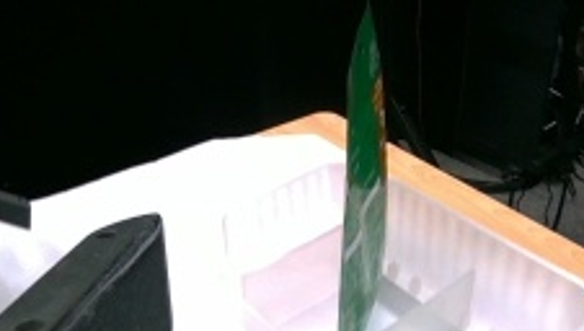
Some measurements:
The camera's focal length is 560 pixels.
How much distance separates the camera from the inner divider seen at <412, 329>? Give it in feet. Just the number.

1.2

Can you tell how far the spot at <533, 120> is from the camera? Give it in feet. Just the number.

5.8

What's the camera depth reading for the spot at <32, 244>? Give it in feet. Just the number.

1.8

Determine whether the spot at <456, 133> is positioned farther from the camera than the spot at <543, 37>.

yes

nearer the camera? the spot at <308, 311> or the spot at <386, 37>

spot at <308, 311>

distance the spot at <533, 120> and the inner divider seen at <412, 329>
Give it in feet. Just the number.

5.2

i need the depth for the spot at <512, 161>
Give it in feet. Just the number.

6.1

